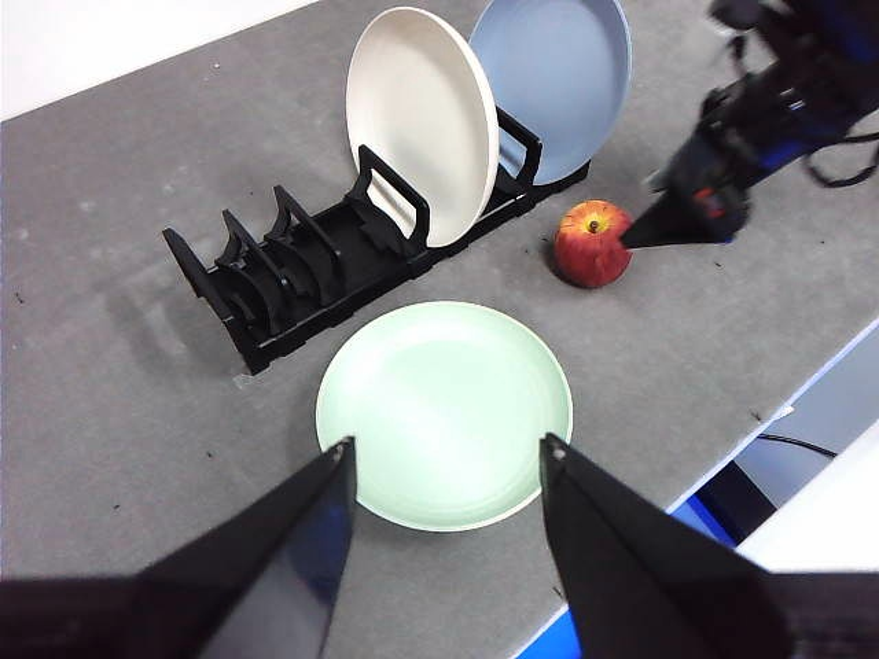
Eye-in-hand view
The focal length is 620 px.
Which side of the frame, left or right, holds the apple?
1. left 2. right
2
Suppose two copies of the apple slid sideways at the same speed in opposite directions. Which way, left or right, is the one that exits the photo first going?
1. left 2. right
2
